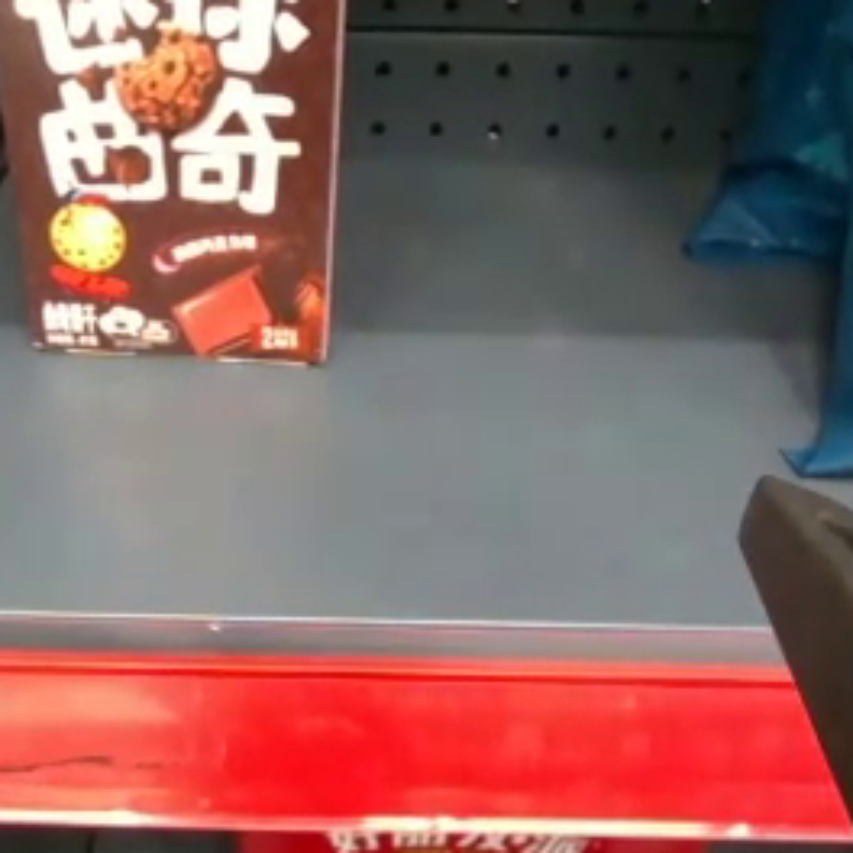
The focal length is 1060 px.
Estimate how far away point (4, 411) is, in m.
0.31
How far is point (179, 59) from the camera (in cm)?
27.9
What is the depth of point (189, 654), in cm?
23.3
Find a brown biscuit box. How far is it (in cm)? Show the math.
Pixel: (163, 53)
Edges: (8, 159), (334, 159)
Size in the image = 334 − 8 = 326 px
True size ≈ 9.2 cm
Depth = focal length × true size ÷ size in the image = 1060 × 9.2 ÷ 326 = 29.9 cm
